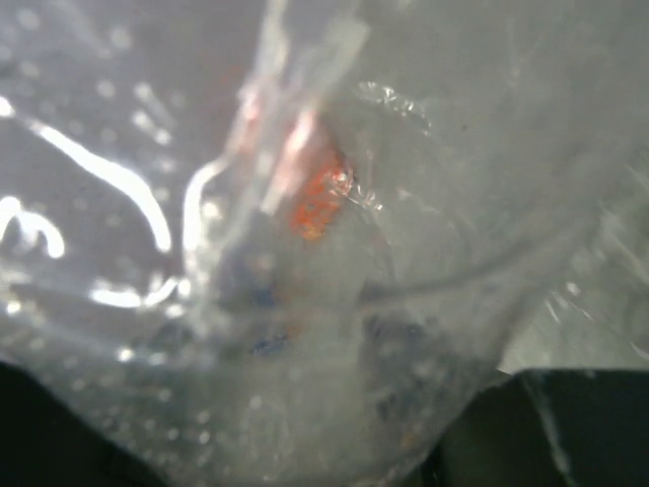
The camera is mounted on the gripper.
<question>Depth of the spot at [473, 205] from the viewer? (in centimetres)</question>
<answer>about 26.6 centimetres</answer>
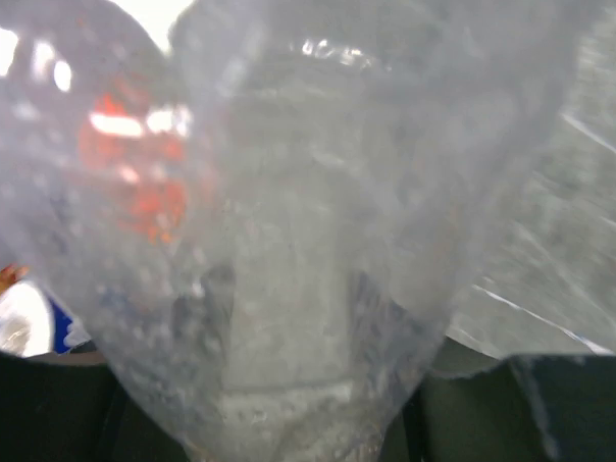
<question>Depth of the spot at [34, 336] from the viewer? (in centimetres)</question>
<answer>about 34.0 centimetres</answer>
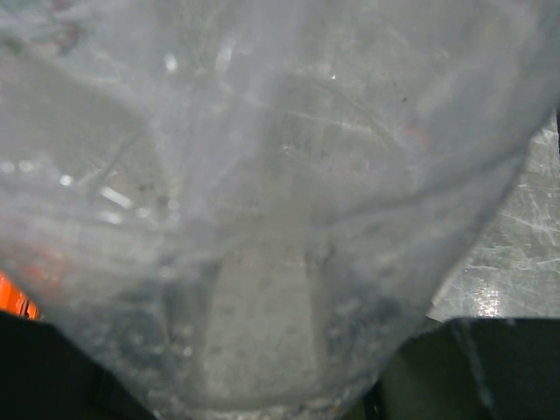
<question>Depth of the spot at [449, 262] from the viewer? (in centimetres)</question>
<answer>about 26.2 centimetres</answer>
